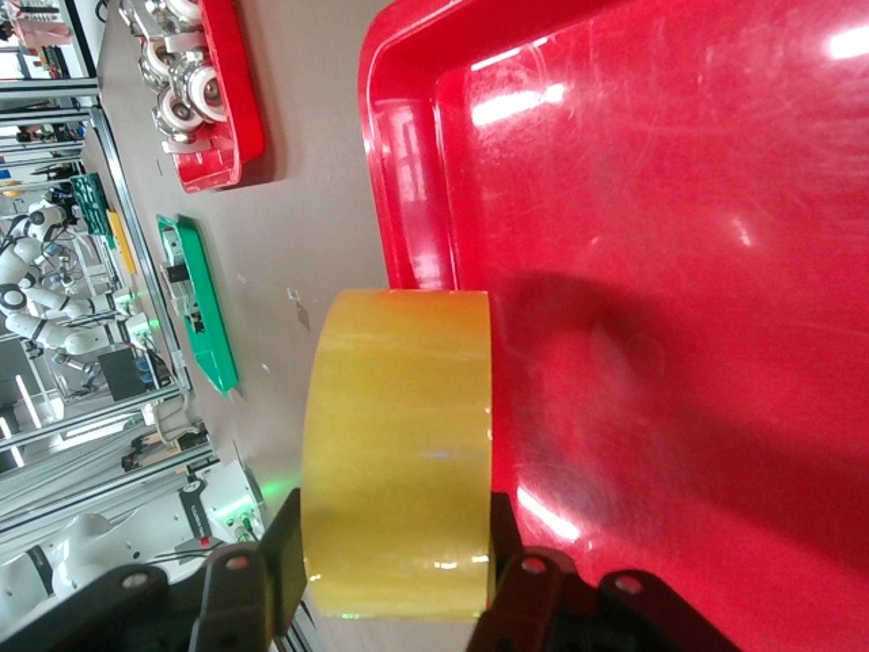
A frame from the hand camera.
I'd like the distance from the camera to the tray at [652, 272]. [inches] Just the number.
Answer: 7.0
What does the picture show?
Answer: A black gripper holds a yellowish roll of tape beside a large red tray, with smaller red and green trays and white robot arms in the background.
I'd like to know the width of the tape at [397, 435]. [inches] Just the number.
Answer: 1.8
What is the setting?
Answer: It is an indoor robotics workspace with a grey-brown table surface.
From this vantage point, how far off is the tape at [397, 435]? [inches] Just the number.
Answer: 5.0
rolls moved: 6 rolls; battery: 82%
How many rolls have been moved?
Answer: 6 rolls
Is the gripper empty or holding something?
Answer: Holding something
